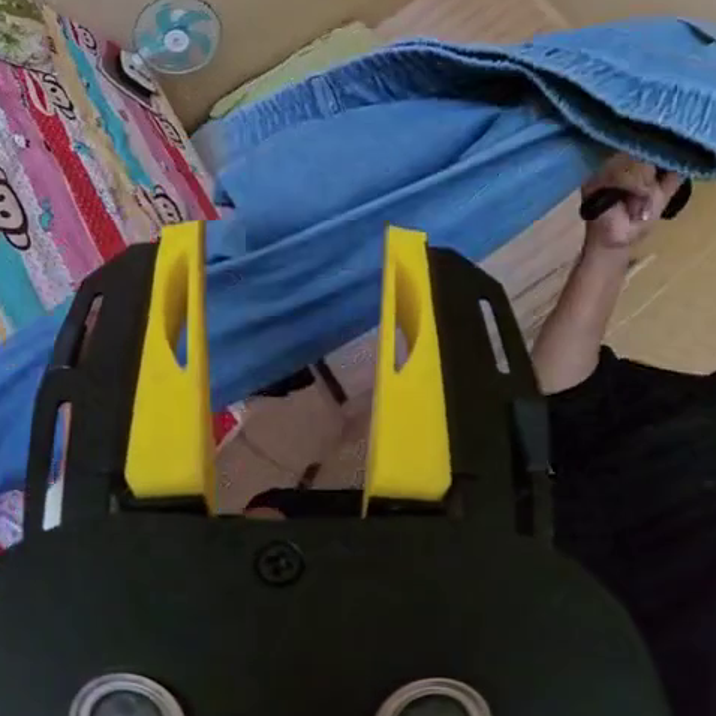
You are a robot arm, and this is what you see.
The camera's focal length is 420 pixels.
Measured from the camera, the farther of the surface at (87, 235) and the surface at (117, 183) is the surface at (117, 183).
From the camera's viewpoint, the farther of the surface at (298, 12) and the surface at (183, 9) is the surface at (298, 12).
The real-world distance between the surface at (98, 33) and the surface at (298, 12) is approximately 1.36 metres.
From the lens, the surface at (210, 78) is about 2.21 metres away.
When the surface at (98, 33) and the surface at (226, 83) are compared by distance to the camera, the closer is the surface at (98, 33).
